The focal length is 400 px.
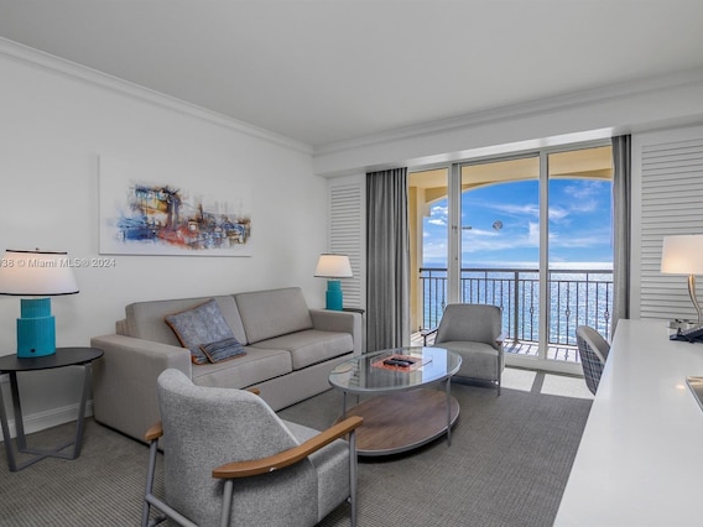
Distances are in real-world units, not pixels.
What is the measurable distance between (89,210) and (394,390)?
2.68m

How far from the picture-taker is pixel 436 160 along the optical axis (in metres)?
4.55

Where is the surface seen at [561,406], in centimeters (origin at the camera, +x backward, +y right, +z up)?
(-322, 170, -116)

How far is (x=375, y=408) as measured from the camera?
294 cm

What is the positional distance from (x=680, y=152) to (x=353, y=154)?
3196 millimetres

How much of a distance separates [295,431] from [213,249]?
8.32 feet

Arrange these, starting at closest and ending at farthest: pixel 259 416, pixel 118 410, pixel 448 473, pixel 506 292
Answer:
1. pixel 259 416
2. pixel 448 473
3. pixel 118 410
4. pixel 506 292

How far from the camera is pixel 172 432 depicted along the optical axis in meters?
1.48

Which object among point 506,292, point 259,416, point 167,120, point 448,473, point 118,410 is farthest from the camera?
point 506,292

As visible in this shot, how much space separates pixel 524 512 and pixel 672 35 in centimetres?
304

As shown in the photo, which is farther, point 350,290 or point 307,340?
point 350,290

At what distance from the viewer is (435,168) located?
192 inches

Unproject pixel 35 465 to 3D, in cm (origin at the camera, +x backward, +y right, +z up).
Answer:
(-237, -189, -121)

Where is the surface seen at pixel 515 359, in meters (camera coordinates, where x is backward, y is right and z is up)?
(-4.43, 1.83, -1.07)

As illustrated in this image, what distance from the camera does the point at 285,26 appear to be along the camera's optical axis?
8.17ft

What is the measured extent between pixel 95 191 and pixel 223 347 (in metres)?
1.59

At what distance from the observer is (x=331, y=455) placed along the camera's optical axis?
172 centimetres

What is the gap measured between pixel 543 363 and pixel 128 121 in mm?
4625

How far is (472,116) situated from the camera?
3986 mm

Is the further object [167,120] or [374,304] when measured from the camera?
[374,304]

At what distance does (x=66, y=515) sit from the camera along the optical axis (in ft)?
6.31

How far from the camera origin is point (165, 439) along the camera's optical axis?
5.09ft

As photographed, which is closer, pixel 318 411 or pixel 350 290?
pixel 318 411
